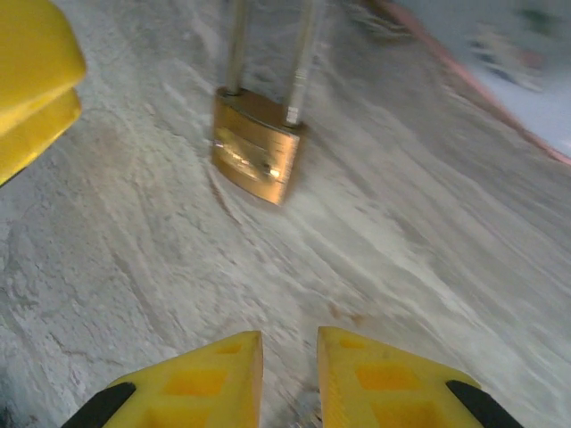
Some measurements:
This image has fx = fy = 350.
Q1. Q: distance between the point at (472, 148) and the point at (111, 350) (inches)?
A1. Looks like 6.3 inches.

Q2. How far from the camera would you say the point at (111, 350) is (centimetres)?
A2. It's roughly 15.3 centimetres from the lens.

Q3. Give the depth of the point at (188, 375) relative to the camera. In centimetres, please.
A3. Depth: 7.2 centimetres.

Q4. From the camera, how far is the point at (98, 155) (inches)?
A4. Roughly 5.8 inches from the viewpoint.

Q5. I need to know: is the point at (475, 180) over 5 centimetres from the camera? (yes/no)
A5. Yes.

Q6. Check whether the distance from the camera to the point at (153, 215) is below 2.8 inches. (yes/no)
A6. No.

